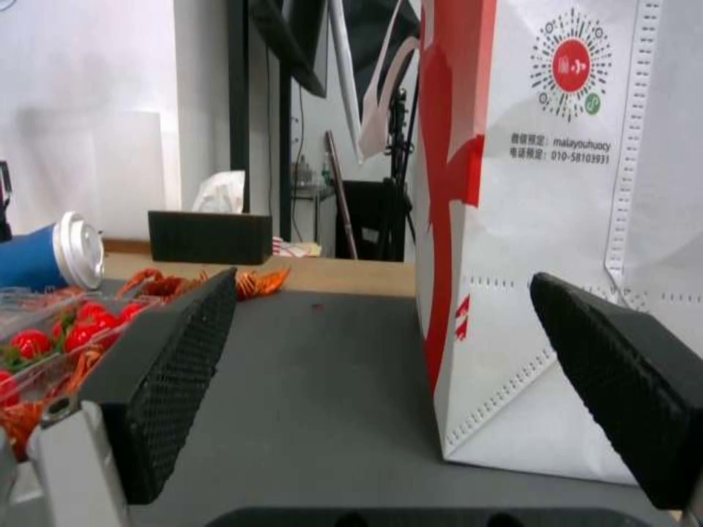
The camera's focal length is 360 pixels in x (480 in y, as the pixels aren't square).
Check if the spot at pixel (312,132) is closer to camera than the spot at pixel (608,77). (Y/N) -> N.
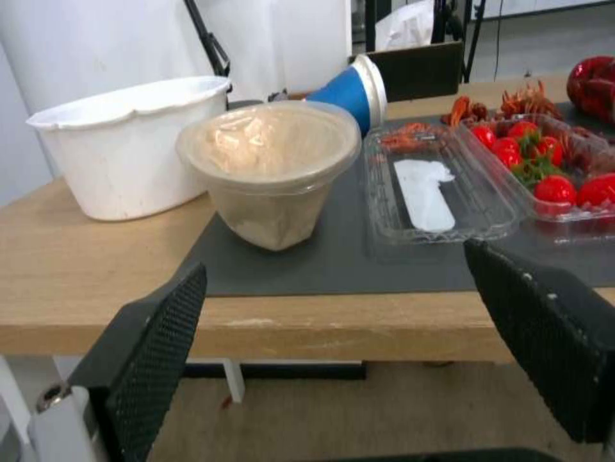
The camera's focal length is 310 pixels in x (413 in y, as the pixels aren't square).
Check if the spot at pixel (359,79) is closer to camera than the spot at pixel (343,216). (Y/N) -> N.
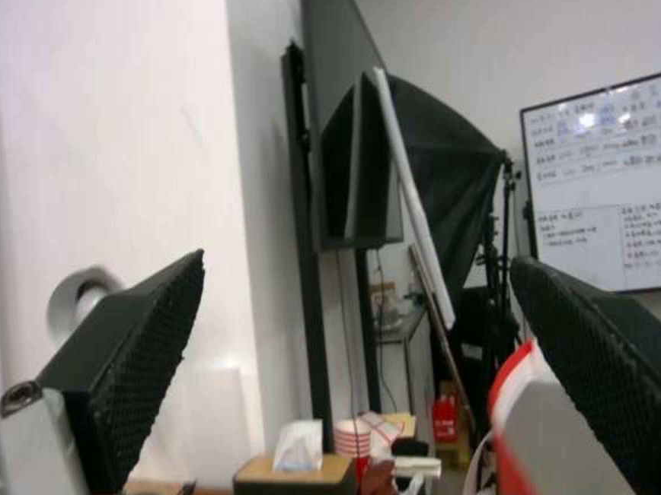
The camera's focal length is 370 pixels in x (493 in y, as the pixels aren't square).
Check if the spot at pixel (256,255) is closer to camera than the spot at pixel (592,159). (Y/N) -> Y.
